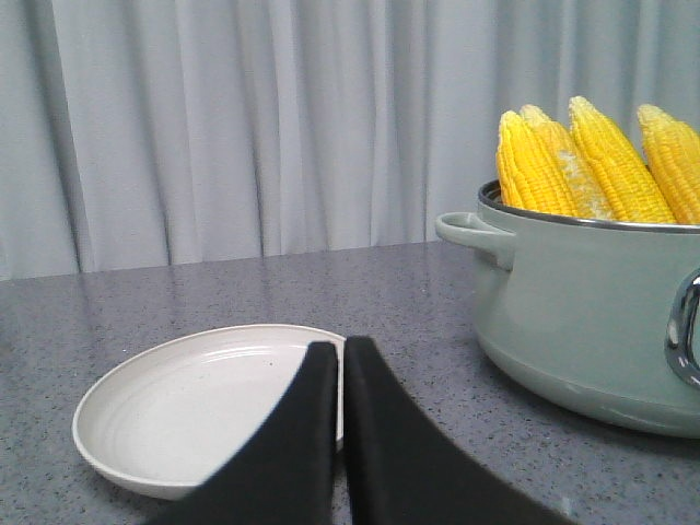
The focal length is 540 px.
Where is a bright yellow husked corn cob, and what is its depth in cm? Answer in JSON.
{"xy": [636, 197], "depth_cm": 42.9}
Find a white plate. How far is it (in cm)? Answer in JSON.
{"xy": [164, 420], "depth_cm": 36.8}
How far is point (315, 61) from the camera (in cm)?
73.5
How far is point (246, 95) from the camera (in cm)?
74.2
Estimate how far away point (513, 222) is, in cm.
34.7
